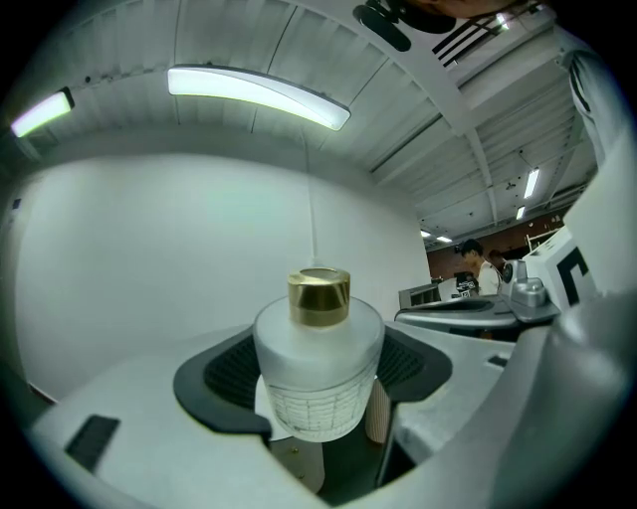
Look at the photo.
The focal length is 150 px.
<question>How far is the spot at (325,176) from where the picture was taken?</question>
<answer>Around 1.174 metres.</answer>
<question>Looking at this photo, what's the depth of the spot at (288,198)?</question>
<answer>That's 0.950 metres.</answer>
<question>how far away is the spot at (440,215) from the camera in this shot</question>
<answer>It's about 2.670 metres away.</answer>
<question>What's the z-distance of the spot at (367,293) from the camera?</question>
<answer>The depth is 1.130 metres.</answer>
<question>So how far away from us is the spot at (393,192) in this picture?</question>
<answer>Somewhere near 1.712 metres.</answer>
